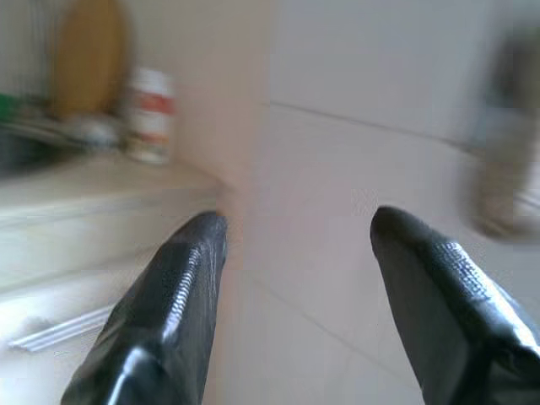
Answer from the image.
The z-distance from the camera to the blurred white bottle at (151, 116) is 48 cm.
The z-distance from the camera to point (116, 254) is 38 cm.
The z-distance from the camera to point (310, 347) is 40 cm.
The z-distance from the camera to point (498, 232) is 22 cm.
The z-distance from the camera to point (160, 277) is 6 cm.
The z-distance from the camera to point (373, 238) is 10 cm.
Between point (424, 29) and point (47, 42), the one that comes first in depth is point (424, 29).
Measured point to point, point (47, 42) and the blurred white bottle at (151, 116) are 55 cm apart.
